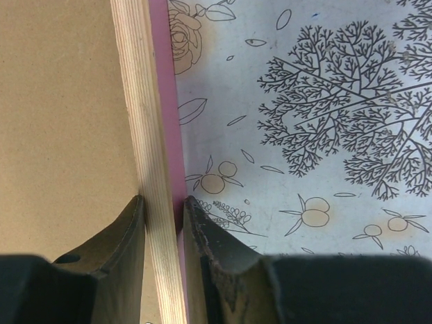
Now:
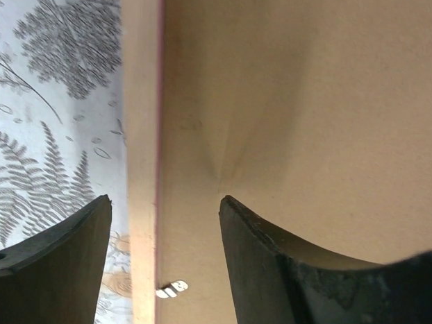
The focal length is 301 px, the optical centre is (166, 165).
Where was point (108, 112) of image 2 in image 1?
out of view
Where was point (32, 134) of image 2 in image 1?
out of view
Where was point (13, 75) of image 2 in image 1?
out of view
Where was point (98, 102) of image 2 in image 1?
out of view
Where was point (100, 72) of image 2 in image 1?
out of view
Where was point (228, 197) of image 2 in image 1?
on the gripper
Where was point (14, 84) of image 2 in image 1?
out of view
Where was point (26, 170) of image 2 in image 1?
out of view
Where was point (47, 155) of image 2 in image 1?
out of view
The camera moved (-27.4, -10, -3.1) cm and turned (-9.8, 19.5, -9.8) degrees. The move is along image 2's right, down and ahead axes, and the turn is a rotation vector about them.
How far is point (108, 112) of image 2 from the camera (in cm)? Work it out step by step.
In image 1: out of view, so can't triangulate
Depth ≈ 16.0 cm
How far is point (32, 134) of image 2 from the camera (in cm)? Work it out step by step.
In image 1: out of view, so can't triangulate
Depth ≈ 17.3 cm
